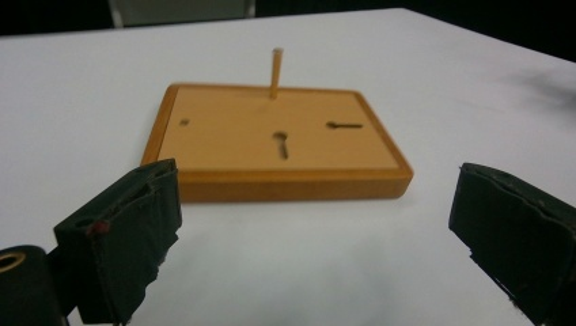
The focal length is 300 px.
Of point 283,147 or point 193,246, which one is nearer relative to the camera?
point 193,246

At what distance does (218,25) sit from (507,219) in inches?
20.00

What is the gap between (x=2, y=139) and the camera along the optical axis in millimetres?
225

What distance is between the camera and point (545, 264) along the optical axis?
63 millimetres

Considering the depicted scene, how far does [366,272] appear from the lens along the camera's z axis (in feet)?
0.514

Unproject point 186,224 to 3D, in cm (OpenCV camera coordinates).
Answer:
(-6.0, 3.6, 17.4)

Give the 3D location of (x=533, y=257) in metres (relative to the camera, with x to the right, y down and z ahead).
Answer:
(0.055, 0.021, 0.065)

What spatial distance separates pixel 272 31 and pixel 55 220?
1.322 feet

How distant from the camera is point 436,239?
0.176m

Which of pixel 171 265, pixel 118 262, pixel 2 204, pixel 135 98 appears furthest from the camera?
pixel 135 98

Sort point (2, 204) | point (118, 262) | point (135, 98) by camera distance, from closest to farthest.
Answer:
point (118, 262) → point (2, 204) → point (135, 98)

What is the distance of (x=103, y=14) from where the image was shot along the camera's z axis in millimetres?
1409

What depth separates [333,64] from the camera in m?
0.378

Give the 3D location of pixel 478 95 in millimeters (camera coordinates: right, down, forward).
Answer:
(216, -77, 332)

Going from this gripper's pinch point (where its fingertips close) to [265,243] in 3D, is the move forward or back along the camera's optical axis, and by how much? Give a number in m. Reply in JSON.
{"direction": "forward", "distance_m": 0.054}

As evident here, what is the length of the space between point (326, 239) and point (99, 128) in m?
0.207

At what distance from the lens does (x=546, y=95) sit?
0.342 meters

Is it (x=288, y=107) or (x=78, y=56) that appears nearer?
(x=288, y=107)

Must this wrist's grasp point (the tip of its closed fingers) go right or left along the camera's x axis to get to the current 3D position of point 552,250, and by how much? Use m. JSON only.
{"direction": "right", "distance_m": 0.046}

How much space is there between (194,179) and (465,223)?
0.137 m

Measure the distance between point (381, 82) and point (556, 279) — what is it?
31.3 centimetres

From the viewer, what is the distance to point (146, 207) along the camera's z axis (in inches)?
2.79

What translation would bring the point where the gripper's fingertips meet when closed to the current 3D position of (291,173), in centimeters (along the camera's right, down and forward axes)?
(-0.8, -0.1, 6.8)

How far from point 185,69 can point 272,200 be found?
23.2 cm

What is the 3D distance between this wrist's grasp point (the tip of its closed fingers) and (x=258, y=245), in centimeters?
7.0

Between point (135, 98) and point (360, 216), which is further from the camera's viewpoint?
point (135, 98)

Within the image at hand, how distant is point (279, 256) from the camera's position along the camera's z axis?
0.530ft
